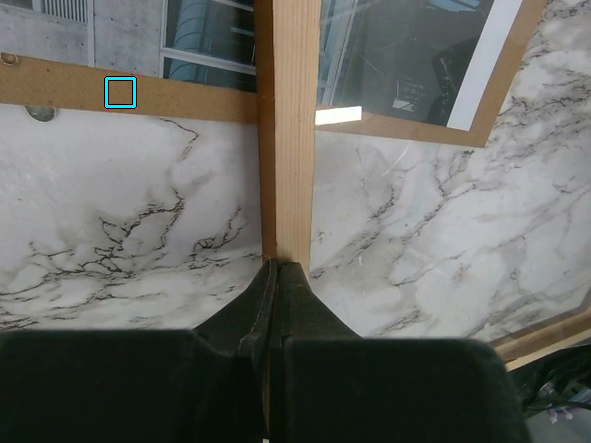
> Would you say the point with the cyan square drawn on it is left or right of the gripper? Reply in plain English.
To center on the point with the cyan square drawn on it, the arm must translate left.
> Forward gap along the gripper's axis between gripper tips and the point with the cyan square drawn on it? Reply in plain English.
Counting only the direction the gripper points, the point with the cyan square drawn on it is ahead of the jaw tips by 0.023 m.
